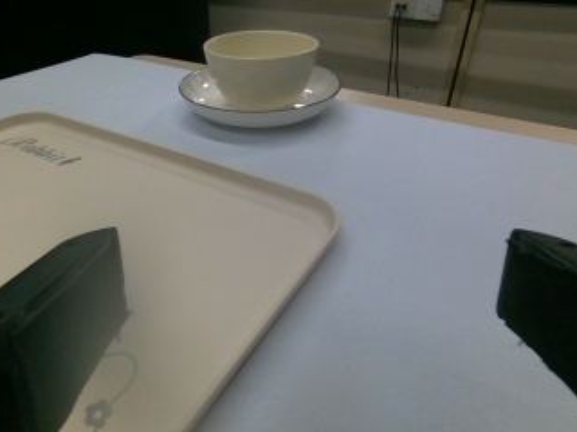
Can you tell how far the point at column 576, row 116 is from the camera? [cm] Tell me briefly. 128.7 cm.
Can you tell how far the point at column 330, row 414 is from the camera? [cm] Tell me briefly. 16.9 cm.
Can you tell how far the point at column 529, row 386 is from the camera? [cm] Tell me briefly. 18.0 cm.
Can you tell how far the point at column 368, row 395 is from the camera? [cm] Tell me briefly. 17.7 cm.
Can you tell how far the point at column 421, row 90 is from the camera? [cm] Tell me briefly. 149.5 cm.
Can you tell how far the point at column 381, row 65 is from the camera? [cm] Tell me briefly. 150.8 cm.
